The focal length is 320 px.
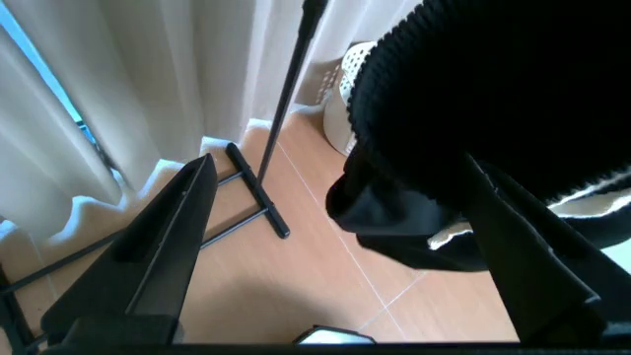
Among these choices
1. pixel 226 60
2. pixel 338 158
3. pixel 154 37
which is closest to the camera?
pixel 154 37

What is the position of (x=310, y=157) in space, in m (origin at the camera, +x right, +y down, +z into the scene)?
(-0.006, -0.088, 1.338)

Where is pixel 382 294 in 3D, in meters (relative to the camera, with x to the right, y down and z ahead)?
(0.259, 0.425, 1.180)

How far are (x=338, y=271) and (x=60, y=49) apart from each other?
0.988m

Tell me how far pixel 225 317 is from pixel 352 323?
16.87 inches

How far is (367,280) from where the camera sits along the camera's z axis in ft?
3.890

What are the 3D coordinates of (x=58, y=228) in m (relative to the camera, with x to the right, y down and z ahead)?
(-0.765, 0.151, 0.970)

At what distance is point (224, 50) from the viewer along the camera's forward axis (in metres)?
0.799

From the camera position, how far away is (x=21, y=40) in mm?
502

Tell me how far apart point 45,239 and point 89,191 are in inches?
7.84

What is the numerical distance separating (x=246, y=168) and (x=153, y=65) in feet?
1.791

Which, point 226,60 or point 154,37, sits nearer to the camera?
point 154,37

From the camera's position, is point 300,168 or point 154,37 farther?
point 300,168

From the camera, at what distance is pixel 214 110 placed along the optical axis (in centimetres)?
104.0

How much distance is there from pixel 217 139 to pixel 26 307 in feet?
2.432

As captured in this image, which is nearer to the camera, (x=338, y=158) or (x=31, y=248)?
(x=31, y=248)

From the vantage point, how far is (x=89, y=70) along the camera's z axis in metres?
0.619

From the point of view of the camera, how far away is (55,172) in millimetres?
861

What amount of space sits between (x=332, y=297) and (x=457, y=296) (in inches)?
20.41

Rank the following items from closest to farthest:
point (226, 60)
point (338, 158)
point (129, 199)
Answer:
point (226, 60), point (129, 199), point (338, 158)

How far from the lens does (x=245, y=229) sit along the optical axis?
44.85 inches

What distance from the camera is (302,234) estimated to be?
3.900 feet

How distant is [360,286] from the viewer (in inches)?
46.05
